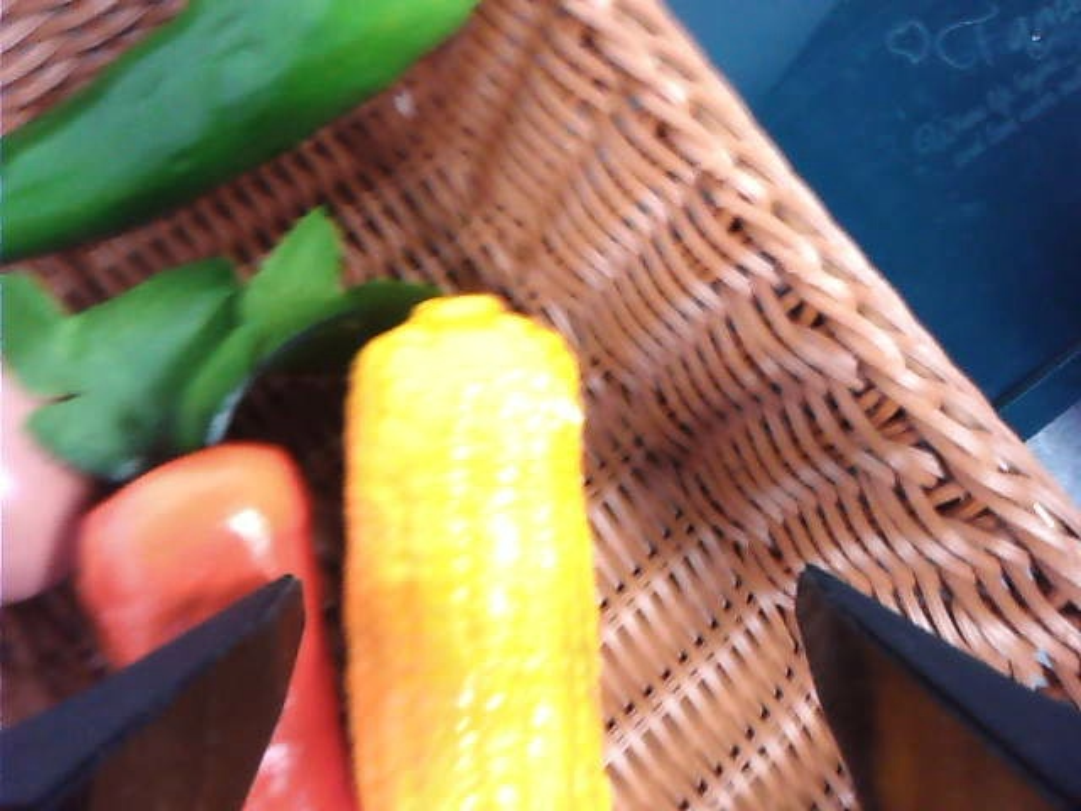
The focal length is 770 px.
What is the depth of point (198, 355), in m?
0.144
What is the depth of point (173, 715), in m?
0.087
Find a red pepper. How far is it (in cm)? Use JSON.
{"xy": [220, 575], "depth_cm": 13.0}
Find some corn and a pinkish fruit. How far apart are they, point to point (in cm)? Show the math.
Corn: at (472, 575), depth ≈ 12.5 cm
Pinkish fruit: at (26, 526), depth ≈ 13.9 cm
Offset in the image plane ≈ 8.2 cm
Depth offset = 13.9 - 12.5 = 1.4 cm
Straight-line distance = √(offset in the image plane² + depth offset²) = √(8.2² + 1.4²) = 8.3 cm
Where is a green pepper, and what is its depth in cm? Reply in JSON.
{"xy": [203, 102], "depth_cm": 14.9}
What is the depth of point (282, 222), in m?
0.185
